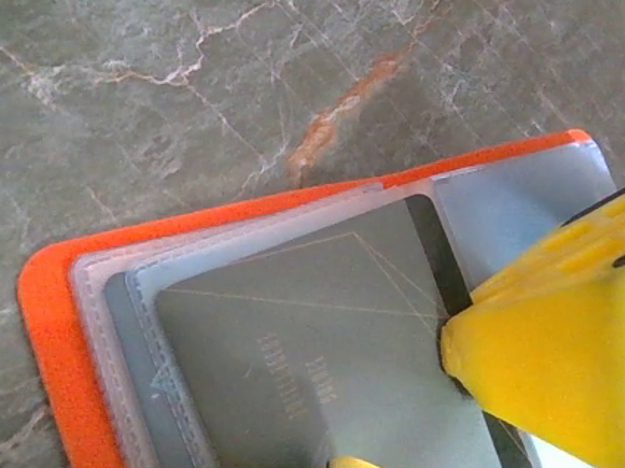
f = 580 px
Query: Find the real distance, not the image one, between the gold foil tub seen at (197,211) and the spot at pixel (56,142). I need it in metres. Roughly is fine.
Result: no gold foil tub visible
Query: Give the pixel coordinates of the wallet.
Result: (64,368)
Query: distance from camera to the spot at pixel (99,202) in metres? Roughly is fine.
Result: about 0.10 metres
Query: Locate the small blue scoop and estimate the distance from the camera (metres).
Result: no small blue scoop visible
